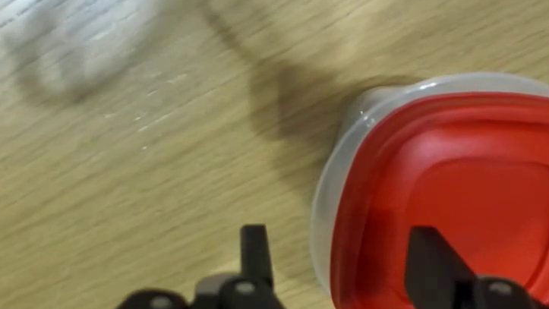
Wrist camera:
<question>Depth estimate for pixel (x=345, y=297), please.
A. 0.905 metres B. 0.256 metres C. 0.136 metres D. 0.482 metres</question>
<answer>B</answer>
<question>Between pixel (x=348, y=242) and pixel (x=301, y=180), which is at greater depth?
A. pixel (x=348, y=242) B. pixel (x=301, y=180)</question>
<answer>B</answer>
<question>What's the spatial distance between pixel (x=296, y=52) and pixel (x=548, y=105)?
A. 0.111 metres B. 0.027 metres C. 0.013 metres D. 0.055 metres</question>
<answer>A</answer>
<question>Quick one: how much further out is pixel (x=296, y=52) than pixel (x=548, y=105)?
A. 0.090 metres B. 0.048 metres</question>
<answer>B</answer>
